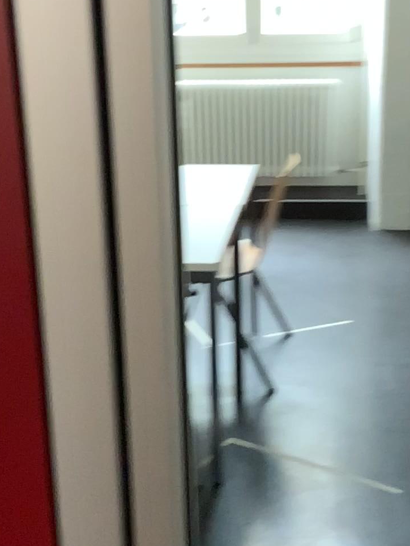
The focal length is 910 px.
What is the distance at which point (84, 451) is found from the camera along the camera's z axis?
690mm

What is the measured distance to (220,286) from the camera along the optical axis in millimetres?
1525

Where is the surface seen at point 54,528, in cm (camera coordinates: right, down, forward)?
(-12, 20, 72)

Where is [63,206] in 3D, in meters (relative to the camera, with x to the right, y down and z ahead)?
(-0.10, -0.05, 0.62)

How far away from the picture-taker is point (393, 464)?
280 centimetres

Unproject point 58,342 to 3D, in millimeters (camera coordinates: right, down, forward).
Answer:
(-105, 49, 657)

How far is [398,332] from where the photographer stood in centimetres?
231

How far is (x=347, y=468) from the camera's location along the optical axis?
2781mm

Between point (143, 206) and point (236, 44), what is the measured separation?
1.04 meters

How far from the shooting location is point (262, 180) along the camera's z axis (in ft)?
5.23

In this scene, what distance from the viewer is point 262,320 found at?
1.65 m

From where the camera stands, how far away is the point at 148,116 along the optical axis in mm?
589

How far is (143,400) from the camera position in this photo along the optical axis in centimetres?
67
